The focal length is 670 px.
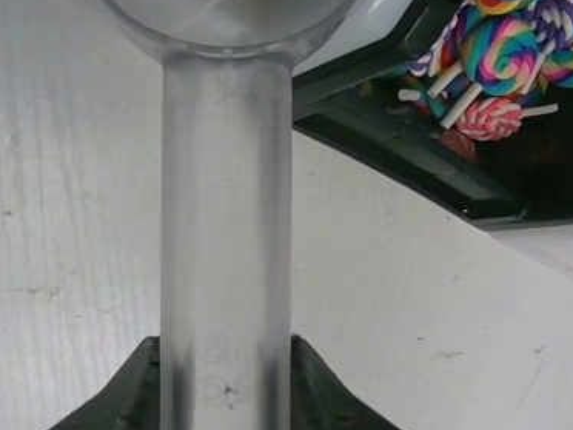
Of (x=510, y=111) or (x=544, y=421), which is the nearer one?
(x=510, y=111)

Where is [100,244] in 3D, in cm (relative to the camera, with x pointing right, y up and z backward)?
(-7.3, -1.2, -25.5)

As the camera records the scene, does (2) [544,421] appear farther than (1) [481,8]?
Yes

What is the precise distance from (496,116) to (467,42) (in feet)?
0.12

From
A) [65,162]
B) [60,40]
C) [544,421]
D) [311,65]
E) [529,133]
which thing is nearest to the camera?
[311,65]

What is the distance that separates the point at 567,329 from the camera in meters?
0.38

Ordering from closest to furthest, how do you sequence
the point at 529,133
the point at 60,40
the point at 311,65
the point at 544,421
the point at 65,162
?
the point at 311,65
the point at 60,40
the point at 65,162
the point at 529,133
the point at 544,421

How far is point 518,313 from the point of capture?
1.175 feet

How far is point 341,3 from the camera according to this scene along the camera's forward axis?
124mm

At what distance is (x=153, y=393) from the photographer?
104 millimetres

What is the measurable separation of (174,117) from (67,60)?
11.3 centimetres

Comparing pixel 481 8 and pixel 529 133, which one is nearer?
pixel 481 8

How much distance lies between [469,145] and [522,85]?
0.088 ft

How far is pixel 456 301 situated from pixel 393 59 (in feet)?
0.65

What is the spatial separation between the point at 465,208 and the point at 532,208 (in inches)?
0.92

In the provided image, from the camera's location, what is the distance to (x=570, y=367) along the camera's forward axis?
1.312 feet

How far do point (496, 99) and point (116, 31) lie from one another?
136 mm

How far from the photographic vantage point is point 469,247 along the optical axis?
321 mm

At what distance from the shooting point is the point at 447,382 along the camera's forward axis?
0.37 metres

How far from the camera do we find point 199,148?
0.400ft

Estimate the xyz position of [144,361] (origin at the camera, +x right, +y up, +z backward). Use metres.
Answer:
(-0.026, -0.027, -0.118)

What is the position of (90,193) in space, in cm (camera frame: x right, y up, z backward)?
(-7.3, 0.8, -24.4)

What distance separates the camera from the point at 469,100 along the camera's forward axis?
0.24 metres
